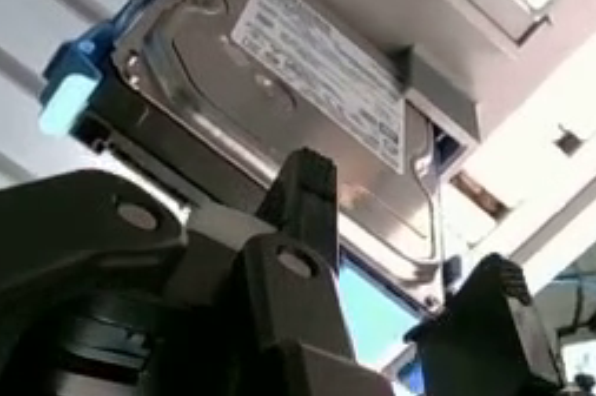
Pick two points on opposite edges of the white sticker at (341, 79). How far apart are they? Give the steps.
Physical span ~ 6.1 cm
Opposite edges: (247, 2), (404, 131)
Span in pixels = sqrt((404 - 247)**2 + (131 - 2)**2) = 203 px
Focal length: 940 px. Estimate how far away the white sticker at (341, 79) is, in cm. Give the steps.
Depth = focal length * physical span / span in pixels = 940 * 6.1 / 203 = 28.2 cm
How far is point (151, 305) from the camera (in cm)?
10.4
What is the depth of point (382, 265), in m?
0.228
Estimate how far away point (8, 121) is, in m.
0.376
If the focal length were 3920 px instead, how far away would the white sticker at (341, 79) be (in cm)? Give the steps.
Depth = focal length * physical span / span in pixels = 3920 * 6.1 / 203 = 117.8 cm
